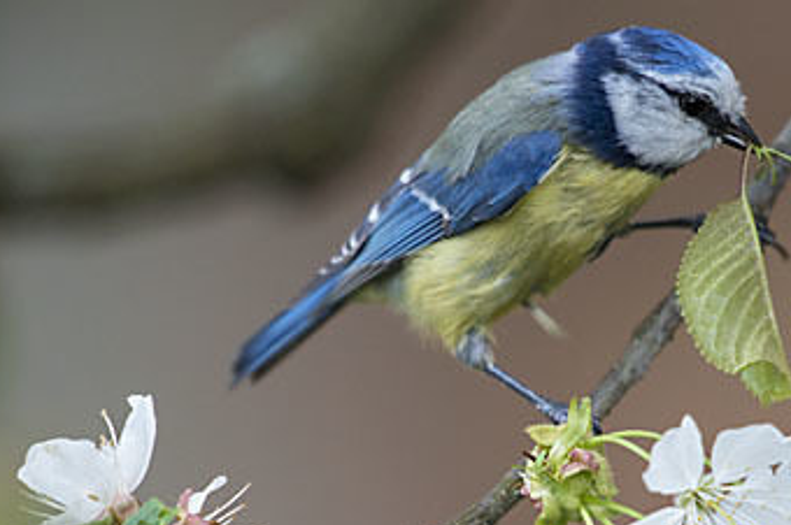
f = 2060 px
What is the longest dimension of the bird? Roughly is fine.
4 inches
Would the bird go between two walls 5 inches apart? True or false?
true
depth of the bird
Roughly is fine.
15 inches
